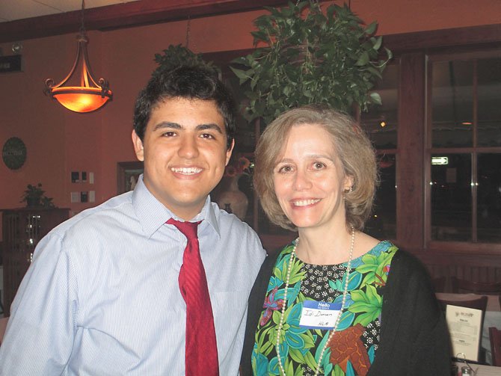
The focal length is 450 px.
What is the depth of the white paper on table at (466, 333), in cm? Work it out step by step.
Opposite edges: (464, 307), (464, 359)
True size ≈ 22.2 cm
Apparent size = 359 − 307 = 52 px
Depth = focal length × true size / apparent size = 450 × 22.2 / 52 = 192.1 cm
